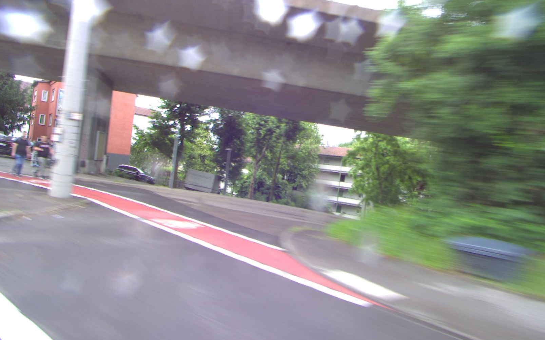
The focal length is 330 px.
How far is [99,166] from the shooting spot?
2306 centimetres

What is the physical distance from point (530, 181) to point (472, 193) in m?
1.98

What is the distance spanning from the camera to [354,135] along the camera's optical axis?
41.0 m

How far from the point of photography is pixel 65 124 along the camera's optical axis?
9.48 meters

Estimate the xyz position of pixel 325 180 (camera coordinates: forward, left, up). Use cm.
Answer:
(6108, -945, -187)

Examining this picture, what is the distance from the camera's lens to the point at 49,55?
1954 centimetres

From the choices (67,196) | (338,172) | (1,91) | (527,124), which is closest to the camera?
(527,124)

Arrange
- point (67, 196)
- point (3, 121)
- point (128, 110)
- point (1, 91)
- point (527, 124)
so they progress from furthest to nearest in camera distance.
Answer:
point (128, 110)
point (3, 121)
point (1, 91)
point (67, 196)
point (527, 124)

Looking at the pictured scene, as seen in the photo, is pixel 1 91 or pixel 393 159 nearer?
pixel 1 91

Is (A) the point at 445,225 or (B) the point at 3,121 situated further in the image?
(B) the point at 3,121

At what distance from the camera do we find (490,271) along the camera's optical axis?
6.14 m

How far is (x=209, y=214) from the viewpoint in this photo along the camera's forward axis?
12.5m

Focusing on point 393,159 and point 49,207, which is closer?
point 49,207

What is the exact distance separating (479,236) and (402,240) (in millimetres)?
1583

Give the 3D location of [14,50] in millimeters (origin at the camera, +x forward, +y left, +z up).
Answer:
(19370, 15417, 6846)

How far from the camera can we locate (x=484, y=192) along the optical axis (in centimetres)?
901

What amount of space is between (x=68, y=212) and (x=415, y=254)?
8.21 meters

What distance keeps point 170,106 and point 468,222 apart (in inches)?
1239

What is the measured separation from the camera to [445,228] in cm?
802

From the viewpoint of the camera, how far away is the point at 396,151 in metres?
38.0

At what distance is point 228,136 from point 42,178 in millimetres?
21187

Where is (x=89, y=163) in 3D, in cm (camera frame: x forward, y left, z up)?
(2133, 1196, 40)

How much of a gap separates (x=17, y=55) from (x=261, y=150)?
90.8 feet
